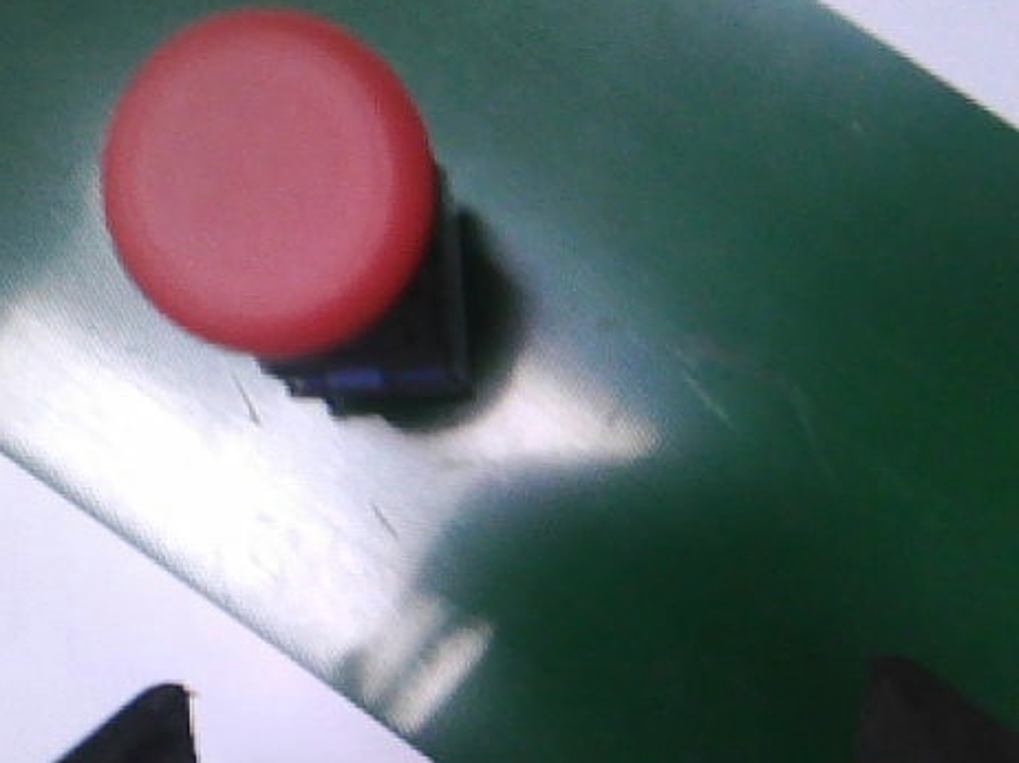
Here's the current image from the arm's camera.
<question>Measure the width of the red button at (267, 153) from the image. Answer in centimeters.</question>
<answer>about 3.4 centimeters</answer>
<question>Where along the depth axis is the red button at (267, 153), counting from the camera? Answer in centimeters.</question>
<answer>about 10.7 centimeters</answer>
